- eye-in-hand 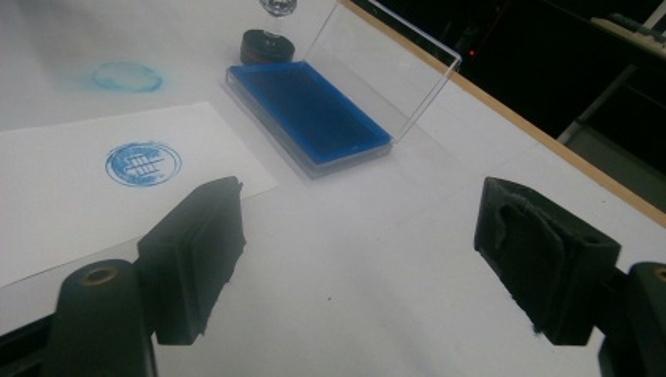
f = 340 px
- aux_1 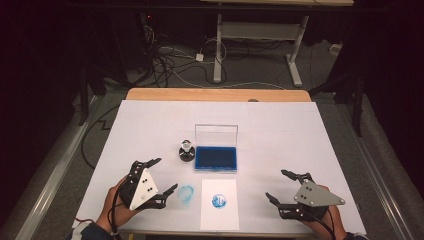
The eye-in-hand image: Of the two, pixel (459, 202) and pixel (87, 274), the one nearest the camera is pixel (87, 274).
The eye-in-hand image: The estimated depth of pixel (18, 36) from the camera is 11 inches.
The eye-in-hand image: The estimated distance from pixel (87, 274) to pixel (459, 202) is 11 inches.
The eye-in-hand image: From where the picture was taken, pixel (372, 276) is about 8 inches away.
